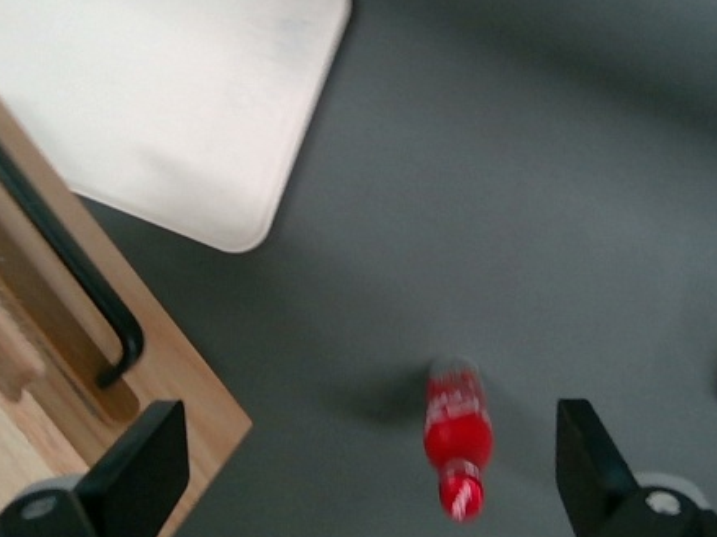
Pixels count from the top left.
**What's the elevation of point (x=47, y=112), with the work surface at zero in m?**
Its height is 0.000 meters.

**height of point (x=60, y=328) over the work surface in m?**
It's 0.268 meters up.

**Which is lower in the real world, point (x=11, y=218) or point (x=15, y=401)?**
It's point (x=11, y=218).

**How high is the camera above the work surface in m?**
The camera is at 0.565 meters.

